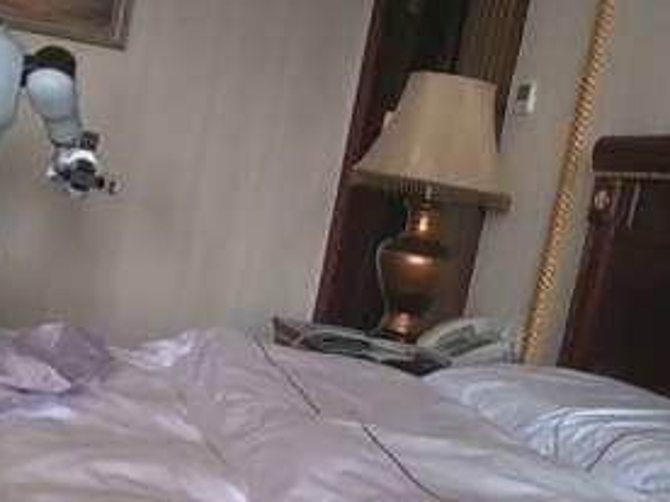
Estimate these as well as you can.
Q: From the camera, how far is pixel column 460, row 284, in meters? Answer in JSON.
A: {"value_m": 2.857}
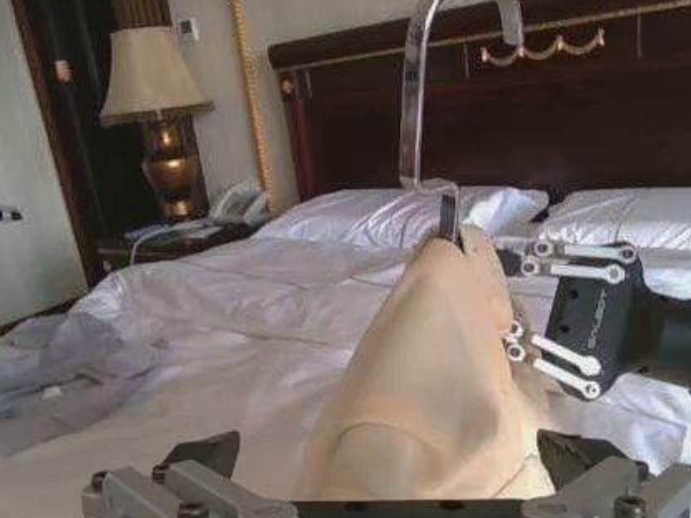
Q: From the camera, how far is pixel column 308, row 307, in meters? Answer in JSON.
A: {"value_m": 1.213}
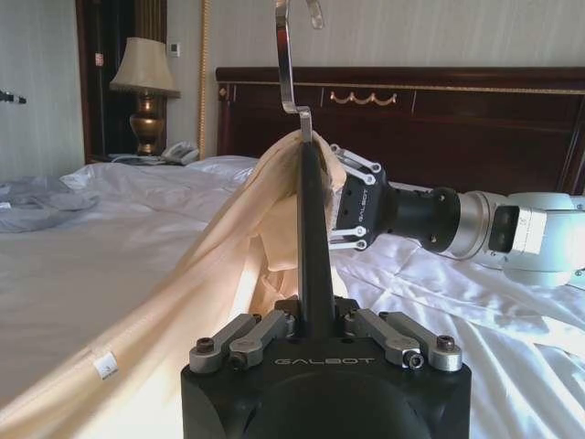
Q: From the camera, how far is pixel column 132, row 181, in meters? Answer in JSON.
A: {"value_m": 1.289}
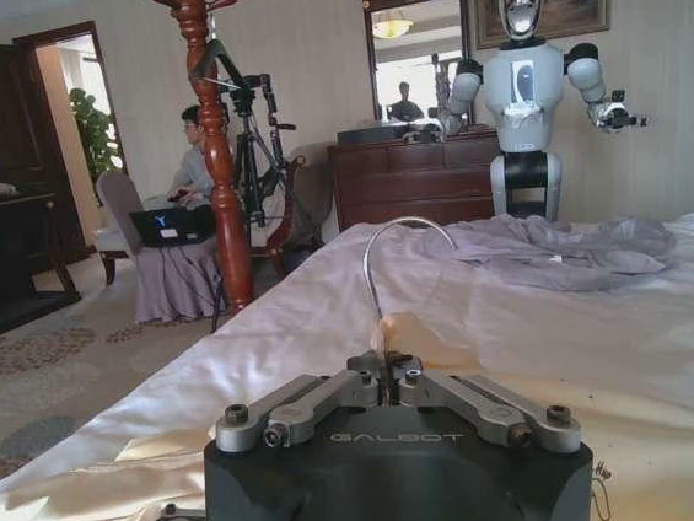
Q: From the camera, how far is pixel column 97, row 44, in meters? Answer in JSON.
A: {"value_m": 4.079}
